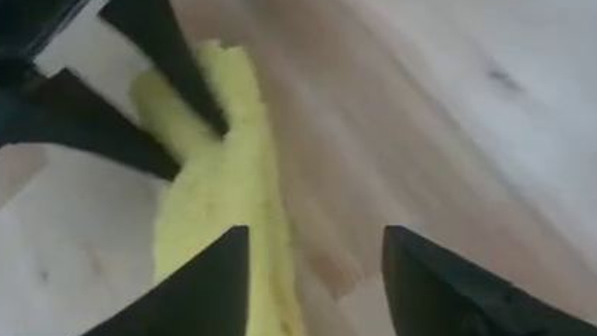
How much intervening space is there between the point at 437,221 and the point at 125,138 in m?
0.12

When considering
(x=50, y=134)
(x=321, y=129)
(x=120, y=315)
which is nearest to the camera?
(x=120, y=315)

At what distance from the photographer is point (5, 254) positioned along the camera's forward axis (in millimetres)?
255

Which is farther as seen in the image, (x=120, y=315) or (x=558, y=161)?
(x=558, y=161)

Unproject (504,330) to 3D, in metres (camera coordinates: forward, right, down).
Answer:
(0.064, 0.026, 0.021)

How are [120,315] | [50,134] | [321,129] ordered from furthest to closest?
[321,129] → [50,134] → [120,315]

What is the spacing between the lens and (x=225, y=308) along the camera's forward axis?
0.246 feet

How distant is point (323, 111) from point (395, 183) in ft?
0.14

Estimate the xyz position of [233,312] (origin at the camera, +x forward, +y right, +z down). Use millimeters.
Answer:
(80, -11, 24)

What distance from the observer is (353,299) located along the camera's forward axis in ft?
0.63

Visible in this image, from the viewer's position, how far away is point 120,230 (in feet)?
0.76

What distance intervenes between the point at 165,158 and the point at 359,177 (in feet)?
0.27

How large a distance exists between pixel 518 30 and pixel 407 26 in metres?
0.04

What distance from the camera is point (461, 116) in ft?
0.62

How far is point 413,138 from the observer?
194 millimetres

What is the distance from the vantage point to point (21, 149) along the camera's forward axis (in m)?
0.26

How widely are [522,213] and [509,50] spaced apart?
61 millimetres

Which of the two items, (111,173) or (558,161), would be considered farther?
(111,173)

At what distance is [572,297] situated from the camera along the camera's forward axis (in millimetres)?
168

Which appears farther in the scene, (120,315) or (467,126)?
(467,126)

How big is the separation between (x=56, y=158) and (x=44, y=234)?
0.134 feet

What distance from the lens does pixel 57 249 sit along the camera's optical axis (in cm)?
24.3

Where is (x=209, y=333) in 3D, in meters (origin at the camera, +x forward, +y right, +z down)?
(0.066, -0.012, 0.022)
